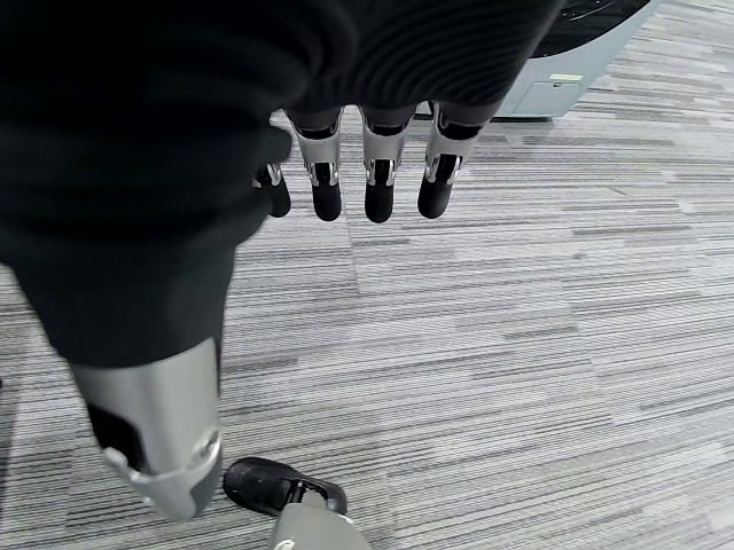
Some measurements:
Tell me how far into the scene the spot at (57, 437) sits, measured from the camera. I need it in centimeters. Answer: Close to 51.9 centimeters.
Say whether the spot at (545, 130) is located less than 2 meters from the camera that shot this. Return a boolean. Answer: True
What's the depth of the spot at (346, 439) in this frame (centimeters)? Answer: About 58.6 centimeters.
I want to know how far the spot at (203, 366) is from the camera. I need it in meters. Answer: That's 0.073 meters.
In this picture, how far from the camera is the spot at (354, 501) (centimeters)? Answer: Roughly 55.6 centimeters.
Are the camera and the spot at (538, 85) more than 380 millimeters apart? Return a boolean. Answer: True
